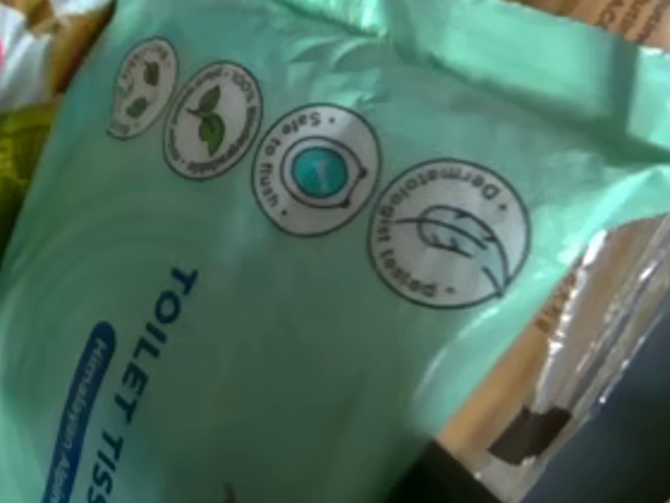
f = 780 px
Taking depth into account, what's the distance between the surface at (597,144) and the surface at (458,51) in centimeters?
1.6 centimetres

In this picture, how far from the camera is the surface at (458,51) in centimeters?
8.1 centimetres

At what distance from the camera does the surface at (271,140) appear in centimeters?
8.2 centimetres

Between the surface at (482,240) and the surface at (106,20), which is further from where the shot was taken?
The surface at (106,20)

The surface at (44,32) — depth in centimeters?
9.3 centimetres

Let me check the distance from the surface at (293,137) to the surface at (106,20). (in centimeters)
3.9 centimetres

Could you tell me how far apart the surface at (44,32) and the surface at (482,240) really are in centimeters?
6.0 centimetres

